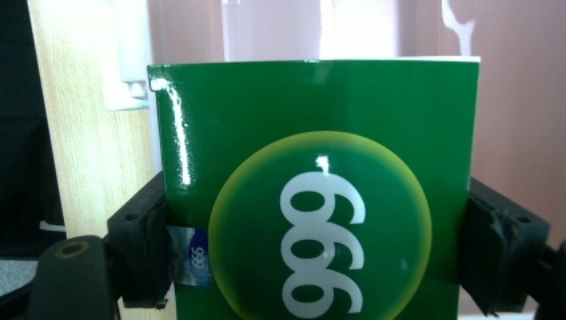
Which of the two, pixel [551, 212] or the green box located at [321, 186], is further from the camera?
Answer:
pixel [551, 212]
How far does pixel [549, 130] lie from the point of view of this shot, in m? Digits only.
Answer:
0.234
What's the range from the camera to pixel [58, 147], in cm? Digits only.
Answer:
22.3
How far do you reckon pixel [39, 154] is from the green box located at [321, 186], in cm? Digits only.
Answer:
28.5
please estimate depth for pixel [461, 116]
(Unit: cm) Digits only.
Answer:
7.0
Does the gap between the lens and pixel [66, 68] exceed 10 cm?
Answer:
Yep
